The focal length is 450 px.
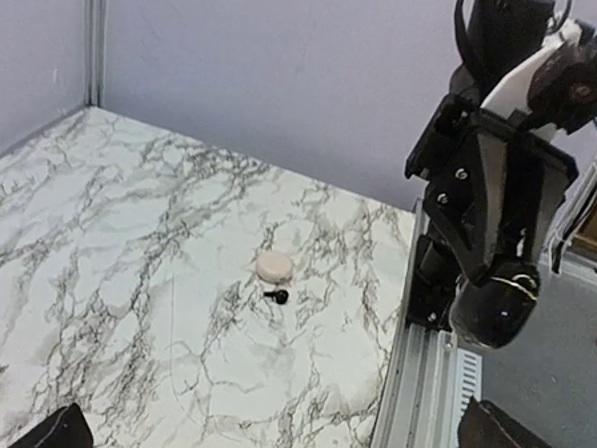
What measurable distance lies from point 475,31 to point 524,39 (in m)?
0.04

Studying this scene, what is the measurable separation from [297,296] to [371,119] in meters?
0.36

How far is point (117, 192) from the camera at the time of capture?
0.67 metres

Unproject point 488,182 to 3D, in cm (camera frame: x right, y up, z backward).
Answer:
(9.9, 2.1, -21.9)

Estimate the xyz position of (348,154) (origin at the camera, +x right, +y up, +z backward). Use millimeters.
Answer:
(93, 129, -826)

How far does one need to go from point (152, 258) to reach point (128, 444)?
0.26 meters

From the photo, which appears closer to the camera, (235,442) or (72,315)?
(235,442)

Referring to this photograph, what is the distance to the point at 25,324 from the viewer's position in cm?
44.5

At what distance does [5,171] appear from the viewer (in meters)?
0.64

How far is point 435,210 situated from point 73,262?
1.536ft

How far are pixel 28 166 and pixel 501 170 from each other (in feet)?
2.38

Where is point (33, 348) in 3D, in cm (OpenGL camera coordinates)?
(-28.9, -14.1, -42.5)

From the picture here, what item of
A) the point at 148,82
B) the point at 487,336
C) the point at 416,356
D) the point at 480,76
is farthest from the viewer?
the point at 148,82

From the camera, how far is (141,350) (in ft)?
1.52

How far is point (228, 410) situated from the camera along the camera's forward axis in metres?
0.43

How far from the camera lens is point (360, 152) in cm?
81.8

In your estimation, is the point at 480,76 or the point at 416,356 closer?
the point at 480,76

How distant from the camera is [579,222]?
729 mm

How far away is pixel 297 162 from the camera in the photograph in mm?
866

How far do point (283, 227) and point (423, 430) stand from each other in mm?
361

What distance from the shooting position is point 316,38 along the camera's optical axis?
72.3cm

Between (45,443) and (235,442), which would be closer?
(45,443)

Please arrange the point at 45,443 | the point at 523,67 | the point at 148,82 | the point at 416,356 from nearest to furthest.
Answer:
the point at 45,443 < the point at 523,67 < the point at 416,356 < the point at 148,82
